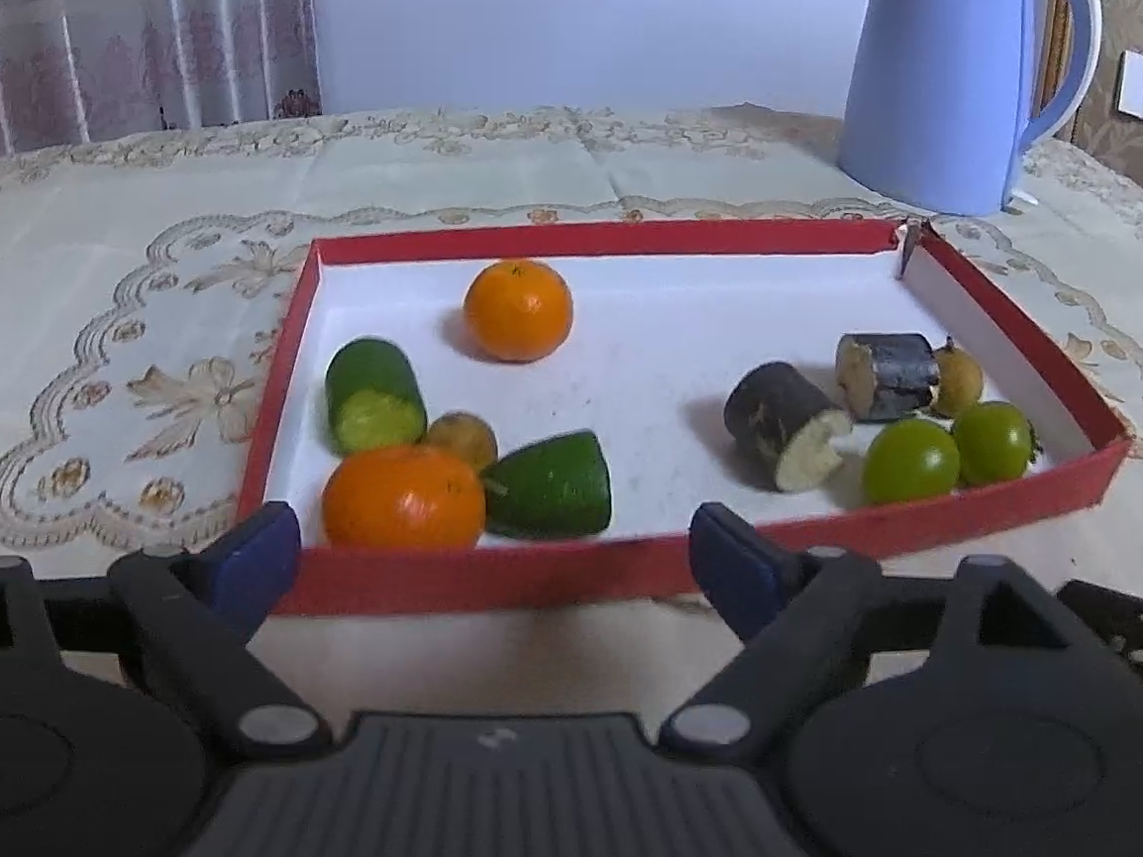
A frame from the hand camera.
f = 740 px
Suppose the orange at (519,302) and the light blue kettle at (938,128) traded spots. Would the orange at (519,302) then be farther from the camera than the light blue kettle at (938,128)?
yes
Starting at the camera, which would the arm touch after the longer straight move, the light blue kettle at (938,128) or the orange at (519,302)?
the light blue kettle
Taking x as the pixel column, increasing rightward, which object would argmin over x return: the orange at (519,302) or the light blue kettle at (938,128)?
the orange
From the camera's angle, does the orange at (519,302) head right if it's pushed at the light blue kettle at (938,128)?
yes
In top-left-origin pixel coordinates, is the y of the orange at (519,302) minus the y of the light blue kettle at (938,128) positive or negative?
positive
